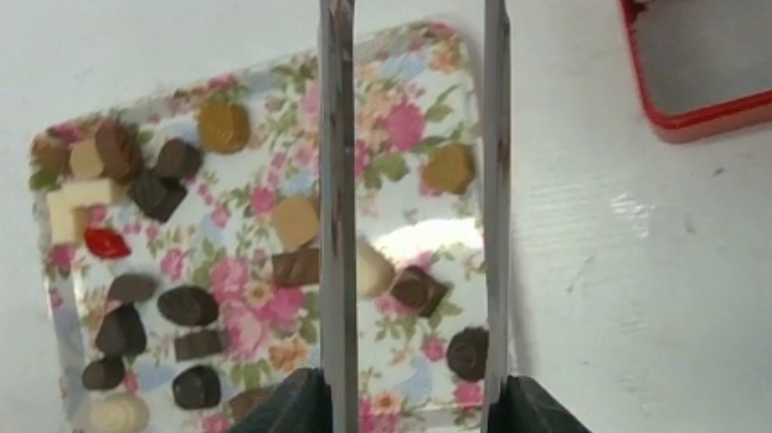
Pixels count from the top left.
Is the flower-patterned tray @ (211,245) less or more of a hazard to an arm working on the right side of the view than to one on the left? less
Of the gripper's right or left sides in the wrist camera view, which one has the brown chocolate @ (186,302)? left
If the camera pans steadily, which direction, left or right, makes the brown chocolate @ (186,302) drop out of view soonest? right
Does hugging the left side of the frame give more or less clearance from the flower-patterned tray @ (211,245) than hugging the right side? less
